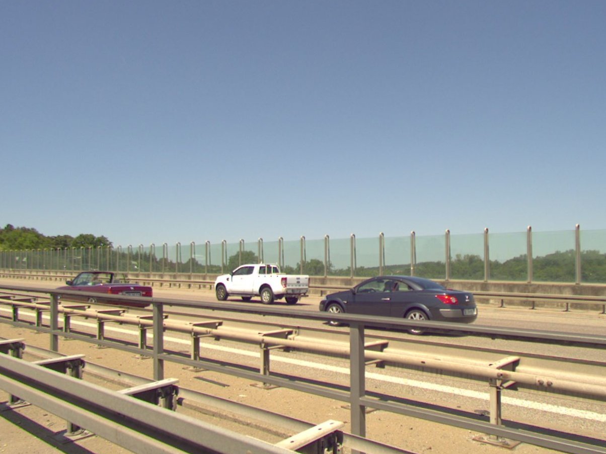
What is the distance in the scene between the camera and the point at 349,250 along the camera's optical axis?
29.1 m

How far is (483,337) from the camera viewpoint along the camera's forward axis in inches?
454

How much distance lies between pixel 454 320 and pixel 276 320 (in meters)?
5.85

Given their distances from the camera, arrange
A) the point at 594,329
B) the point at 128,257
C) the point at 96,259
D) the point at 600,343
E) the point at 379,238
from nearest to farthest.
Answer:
the point at 600,343 → the point at 594,329 → the point at 379,238 → the point at 128,257 → the point at 96,259

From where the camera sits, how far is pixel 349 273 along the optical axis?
94.8ft

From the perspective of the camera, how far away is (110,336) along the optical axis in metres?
9.76

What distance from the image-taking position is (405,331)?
11.9 m

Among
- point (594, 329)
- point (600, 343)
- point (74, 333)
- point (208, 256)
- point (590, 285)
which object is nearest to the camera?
point (74, 333)

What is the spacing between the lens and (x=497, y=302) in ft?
34.4

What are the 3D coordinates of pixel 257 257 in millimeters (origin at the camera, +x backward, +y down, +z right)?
(-34312, 2033, -3119)

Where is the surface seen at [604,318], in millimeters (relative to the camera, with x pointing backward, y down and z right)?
(-18346, 3308, 11227)

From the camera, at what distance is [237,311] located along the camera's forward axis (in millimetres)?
18065

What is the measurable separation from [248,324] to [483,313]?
6.21 m

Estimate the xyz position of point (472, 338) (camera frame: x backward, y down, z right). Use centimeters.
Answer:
(-1135, 248, 389)

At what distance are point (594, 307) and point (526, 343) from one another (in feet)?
39.4

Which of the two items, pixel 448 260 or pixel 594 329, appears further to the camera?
pixel 448 260

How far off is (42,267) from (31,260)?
420 centimetres

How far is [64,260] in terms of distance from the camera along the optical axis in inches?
2214

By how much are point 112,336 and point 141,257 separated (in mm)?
36703

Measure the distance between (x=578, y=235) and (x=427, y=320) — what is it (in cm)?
1296

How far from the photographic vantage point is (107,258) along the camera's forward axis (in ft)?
162

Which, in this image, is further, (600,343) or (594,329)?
(594,329)

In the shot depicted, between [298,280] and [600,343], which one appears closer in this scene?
[600,343]
